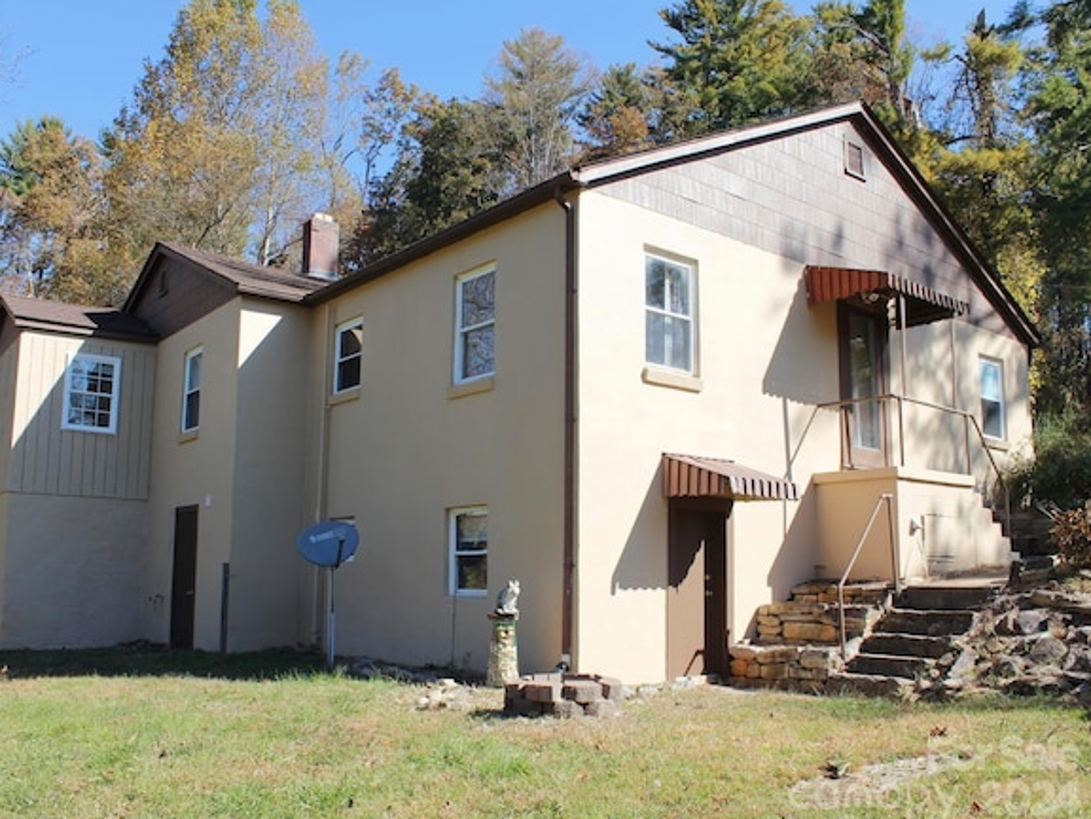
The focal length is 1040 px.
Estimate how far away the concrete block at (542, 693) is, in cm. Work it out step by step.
Endpoints: (524, 692), (561, 694)
Actual size: about 30.7 cm
Size in the image = sqrt((561 - 524)^2 + (694 - 692)^2) = 37 px
Distance = focal length * actual size / size in the image = 1040 * 30.7 / 37 = 862.9 cm
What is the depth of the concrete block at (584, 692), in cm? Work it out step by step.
Endpoints: (562, 692), (601, 692)
Actual size: about 33.1 cm
Size in the image = 601 - 562 = 39 px
Distance = focal length * actual size / size in the image = 1040 * 33.1 / 39 = 882.7 cm
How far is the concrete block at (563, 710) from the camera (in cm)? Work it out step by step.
Endpoints: (548, 707), (584, 711)
Actual size: about 30.6 cm
Size in the image = sqrt((584 - 548)^2 + (711 - 707)^2) = 36 px
Distance = focal length * actual size / size in the image = 1040 * 30.6 / 36 = 884.0 cm
